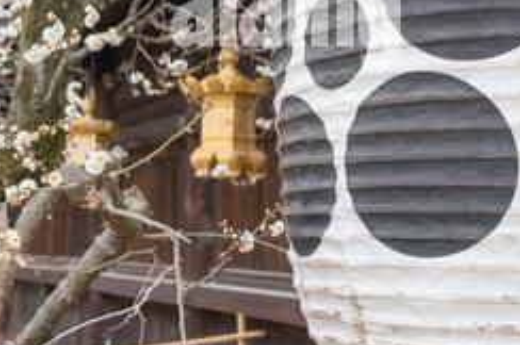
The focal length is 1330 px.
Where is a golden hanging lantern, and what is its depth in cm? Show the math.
Position in the image: (226, 122)
Edge pixels: (224, 50), (231, 179)
Size in the image = √((231 - 224)² + (179 - 50)²) = 129 px
Physical size ≈ 36.0 cm
Depth = focal length × physical size / size in the image = 1330 × 36.0 / 129 = 371.2 cm
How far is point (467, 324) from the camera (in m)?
1.629
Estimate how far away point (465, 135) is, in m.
1.650
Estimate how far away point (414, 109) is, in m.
1.679
